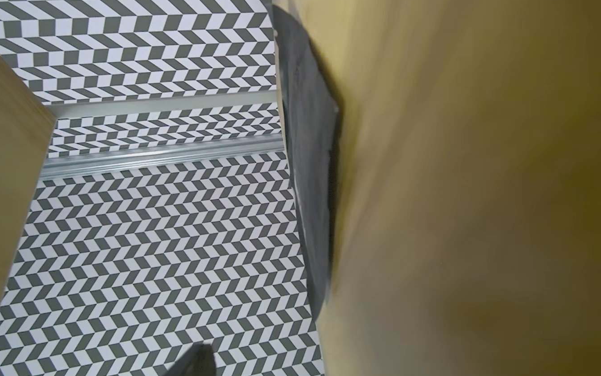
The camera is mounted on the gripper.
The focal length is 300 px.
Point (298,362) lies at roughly 7.8 cm from the camera.
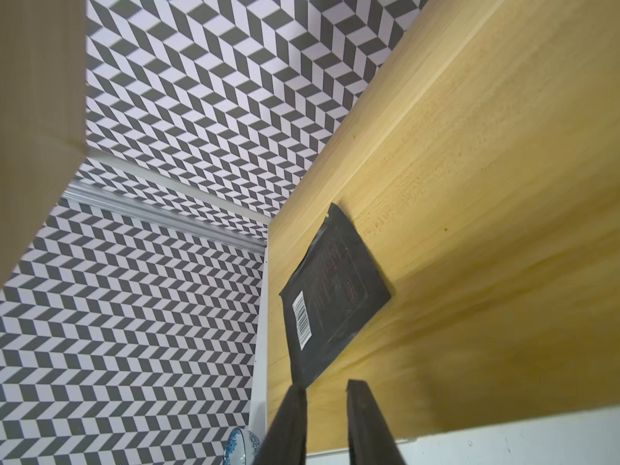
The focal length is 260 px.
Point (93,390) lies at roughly 46.8 cm from the camera.
